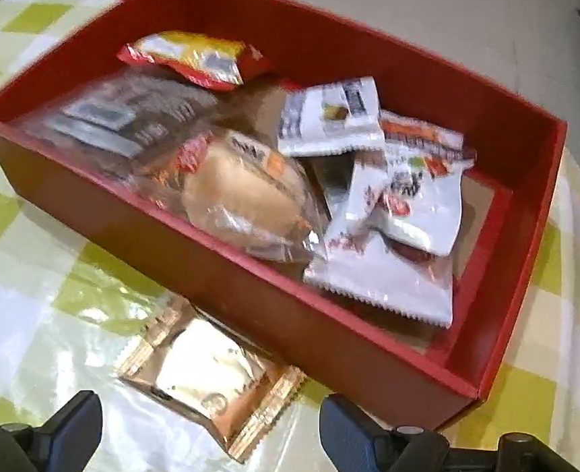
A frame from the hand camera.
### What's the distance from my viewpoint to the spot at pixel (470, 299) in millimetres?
Roughly 264mm from the viewpoint.

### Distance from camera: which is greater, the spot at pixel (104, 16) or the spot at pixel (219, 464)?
Farther: the spot at pixel (104, 16)

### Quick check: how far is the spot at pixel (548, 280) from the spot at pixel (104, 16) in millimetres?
It's about 319mm.

